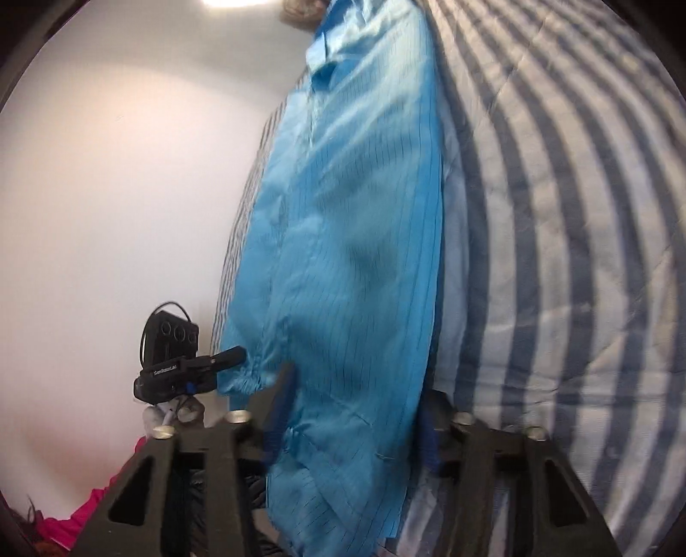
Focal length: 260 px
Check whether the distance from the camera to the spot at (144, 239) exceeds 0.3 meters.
Yes
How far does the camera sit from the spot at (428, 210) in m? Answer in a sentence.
Relative to the camera, the spot at (428, 210) sits at a depth of 0.102 meters.
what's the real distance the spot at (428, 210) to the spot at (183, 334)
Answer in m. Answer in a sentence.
Between the spot at (428, 210) and the spot at (183, 334), the distance is 0.366 meters.
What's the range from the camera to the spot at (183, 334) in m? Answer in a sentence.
The photo places the spot at (183, 334) at a depth of 0.331 meters.
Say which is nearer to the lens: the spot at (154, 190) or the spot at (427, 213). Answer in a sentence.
Looking at the spot at (154, 190) and the spot at (427, 213), the camera sits closer to the spot at (427, 213).
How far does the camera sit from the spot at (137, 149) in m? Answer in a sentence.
From the viewpoint of this photo, the spot at (137, 149) is 0.470 meters away.
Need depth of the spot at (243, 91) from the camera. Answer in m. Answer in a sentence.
Along the camera's viewing axis, the spot at (243, 91) is 0.638 meters out.
